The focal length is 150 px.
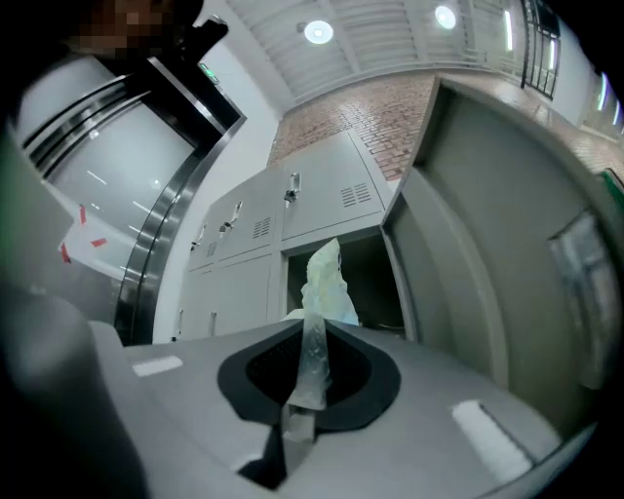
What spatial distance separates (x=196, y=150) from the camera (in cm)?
91.9

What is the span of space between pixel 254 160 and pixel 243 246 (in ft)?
4.71

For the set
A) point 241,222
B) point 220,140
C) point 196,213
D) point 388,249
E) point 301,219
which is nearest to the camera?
point 388,249

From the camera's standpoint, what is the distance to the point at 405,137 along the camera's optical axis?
83.8 cm

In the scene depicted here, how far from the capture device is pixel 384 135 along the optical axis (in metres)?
0.94

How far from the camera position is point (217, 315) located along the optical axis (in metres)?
0.37

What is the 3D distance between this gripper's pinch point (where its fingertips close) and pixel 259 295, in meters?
0.26

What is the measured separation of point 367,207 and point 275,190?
33.4cm

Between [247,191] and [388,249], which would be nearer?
[388,249]

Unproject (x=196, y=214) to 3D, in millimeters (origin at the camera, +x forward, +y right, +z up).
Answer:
(720, -680, 193)

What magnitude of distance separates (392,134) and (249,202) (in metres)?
1.19

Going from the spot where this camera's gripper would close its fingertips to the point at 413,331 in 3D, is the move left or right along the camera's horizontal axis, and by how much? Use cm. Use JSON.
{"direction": "right", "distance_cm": 15.4}

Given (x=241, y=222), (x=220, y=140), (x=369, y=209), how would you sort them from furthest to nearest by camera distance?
1. (x=220, y=140)
2. (x=241, y=222)
3. (x=369, y=209)

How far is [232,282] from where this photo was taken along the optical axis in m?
0.40

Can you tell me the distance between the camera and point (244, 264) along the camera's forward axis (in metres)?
0.40

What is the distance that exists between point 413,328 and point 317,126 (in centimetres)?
212.5

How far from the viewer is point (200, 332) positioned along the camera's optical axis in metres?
0.38

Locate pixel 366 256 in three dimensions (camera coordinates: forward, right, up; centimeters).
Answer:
(35.4, 13.2, -2.2)

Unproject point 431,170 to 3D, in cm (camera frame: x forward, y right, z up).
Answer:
(13.0, 13.5, 8.9)

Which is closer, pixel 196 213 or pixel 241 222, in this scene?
pixel 241 222

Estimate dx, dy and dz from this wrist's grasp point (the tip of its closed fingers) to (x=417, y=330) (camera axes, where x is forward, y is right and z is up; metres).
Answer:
(0.063, 0.158, -0.067)

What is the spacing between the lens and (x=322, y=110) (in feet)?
5.75

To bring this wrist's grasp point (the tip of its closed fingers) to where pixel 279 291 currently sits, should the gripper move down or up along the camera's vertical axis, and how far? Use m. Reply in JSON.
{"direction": "down", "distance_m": 0.044}

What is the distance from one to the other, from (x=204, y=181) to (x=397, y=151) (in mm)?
1315

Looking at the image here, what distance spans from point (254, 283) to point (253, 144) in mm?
1806

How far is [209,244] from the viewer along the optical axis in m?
0.57

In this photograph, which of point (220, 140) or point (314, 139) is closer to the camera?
point (220, 140)
